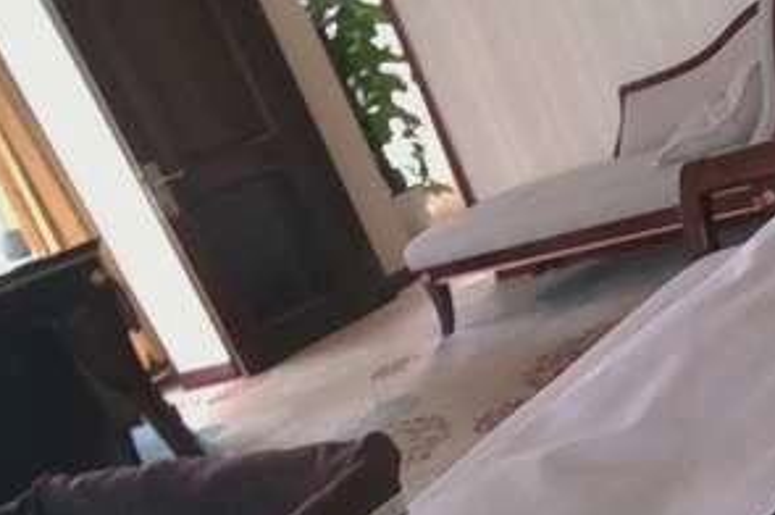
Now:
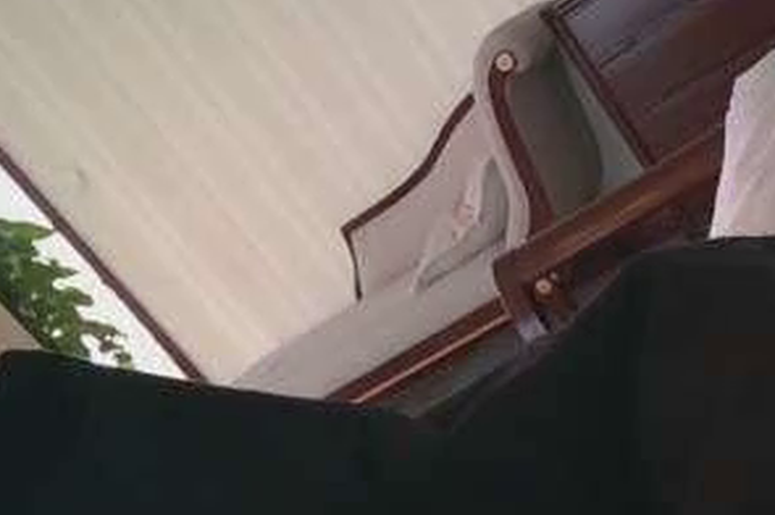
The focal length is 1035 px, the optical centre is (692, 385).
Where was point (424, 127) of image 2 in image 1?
[717, 11]
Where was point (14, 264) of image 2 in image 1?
[356, 39]
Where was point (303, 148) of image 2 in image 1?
[608, 3]
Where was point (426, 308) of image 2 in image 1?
[651, 187]
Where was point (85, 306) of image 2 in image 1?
[399, 92]
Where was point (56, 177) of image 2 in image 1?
out of view
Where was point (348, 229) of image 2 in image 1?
[624, 91]
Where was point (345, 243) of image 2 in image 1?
[618, 102]
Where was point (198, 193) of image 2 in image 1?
[509, 19]
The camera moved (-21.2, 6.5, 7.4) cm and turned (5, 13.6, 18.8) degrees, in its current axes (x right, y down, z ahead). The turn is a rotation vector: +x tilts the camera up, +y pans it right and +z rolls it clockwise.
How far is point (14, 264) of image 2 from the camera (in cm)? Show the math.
In image 1: (356, 39)
Lens distortion: too large to triangulate
Depth: about 484.7 cm
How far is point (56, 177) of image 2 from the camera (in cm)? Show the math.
In image 1: out of view, so can't triangulate
Depth: about 379.1 cm
